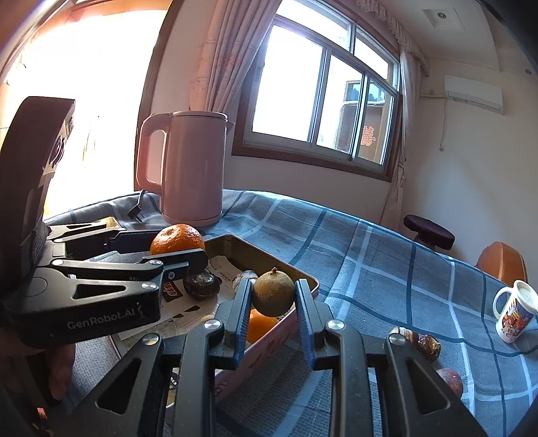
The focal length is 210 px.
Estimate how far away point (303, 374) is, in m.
0.150
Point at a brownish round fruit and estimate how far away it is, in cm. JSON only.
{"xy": [273, 293], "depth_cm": 10.9}
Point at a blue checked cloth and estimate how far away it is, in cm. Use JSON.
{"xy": [380, 281], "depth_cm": 30.3}
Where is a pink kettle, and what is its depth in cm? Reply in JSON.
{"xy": [189, 188], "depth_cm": 37.4}
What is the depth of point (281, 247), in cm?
36.6
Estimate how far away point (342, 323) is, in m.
0.076
